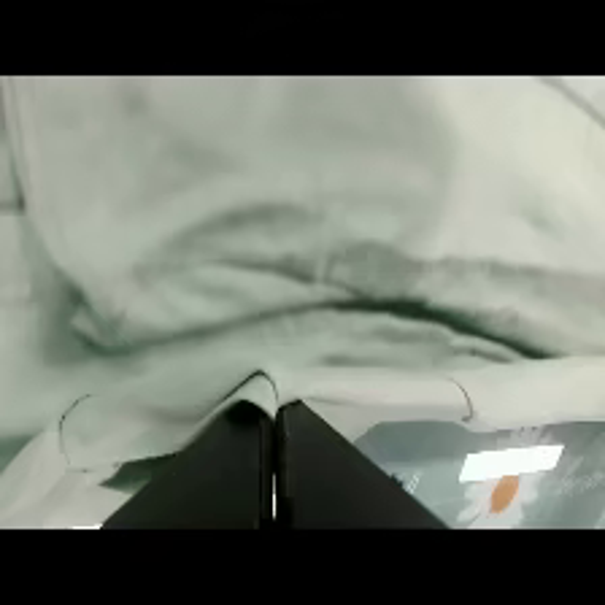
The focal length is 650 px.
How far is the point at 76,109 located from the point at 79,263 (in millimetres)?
55

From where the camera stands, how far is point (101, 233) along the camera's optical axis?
244 millimetres

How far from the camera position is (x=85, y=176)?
23.5cm

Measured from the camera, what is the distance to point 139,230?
0.821 feet

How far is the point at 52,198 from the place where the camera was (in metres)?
0.231

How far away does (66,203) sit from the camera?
0.235 meters

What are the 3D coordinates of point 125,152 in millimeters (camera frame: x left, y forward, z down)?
(58, 240, -60)

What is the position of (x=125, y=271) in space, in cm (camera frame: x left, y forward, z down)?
(6.0, 25.1, -1.6)

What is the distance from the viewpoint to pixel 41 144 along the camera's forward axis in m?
0.223

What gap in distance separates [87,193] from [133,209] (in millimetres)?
18

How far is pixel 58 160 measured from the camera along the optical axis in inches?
8.98

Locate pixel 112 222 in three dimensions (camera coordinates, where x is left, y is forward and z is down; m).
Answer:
(0.064, 0.246, -0.034)

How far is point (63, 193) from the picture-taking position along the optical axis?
233mm

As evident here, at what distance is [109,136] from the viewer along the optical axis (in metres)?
0.235
